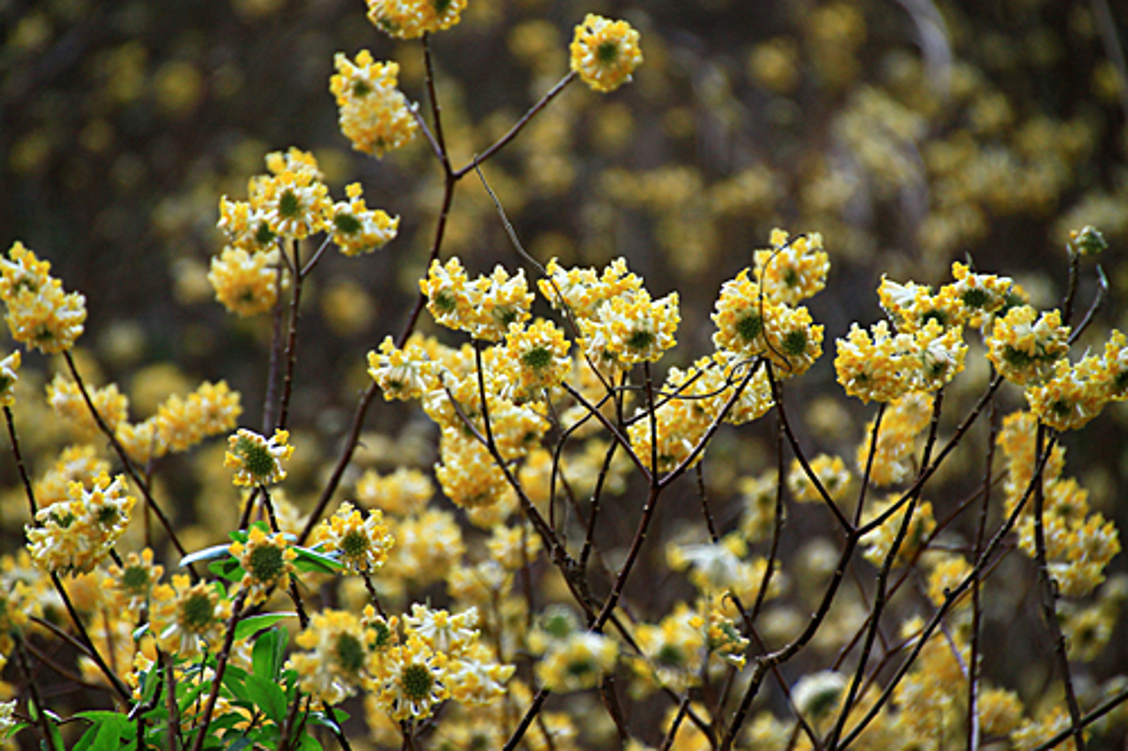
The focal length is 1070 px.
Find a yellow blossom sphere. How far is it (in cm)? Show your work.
Location: (605, 52)
Edges: (596, 16), (612, 89)
Apparent span = √((612 - 596)² + (89 - 16)²) = 75 px
Real span ≈ 4.2 cm
Distance = focal length · real span / apparent span = 1070 · 4.2 / 75 = 59.9 cm
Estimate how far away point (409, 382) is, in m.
0.514
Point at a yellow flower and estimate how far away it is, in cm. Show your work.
Location: (80, 526)
Edges: (37, 564), (125, 488)
Apparent span = √((125 - 37)² + (564 - 488)²) = 116 px
Real span ≈ 5.2 cm
Distance = focal length · real span / apparent span = 1070 · 5.2 / 116 = 48.0 cm
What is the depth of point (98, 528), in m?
0.479
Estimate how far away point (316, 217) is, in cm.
55.0
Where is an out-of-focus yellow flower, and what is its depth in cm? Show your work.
Location: (371, 104)
Edges: (344, 55), (393, 149)
Apparent span = √((393 - 344)² + (149 - 55)²) = 106 px
Real span ≈ 6.1 cm
Distance = focal length · real span / apparent span = 1070 · 6.1 / 106 = 61.6 cm
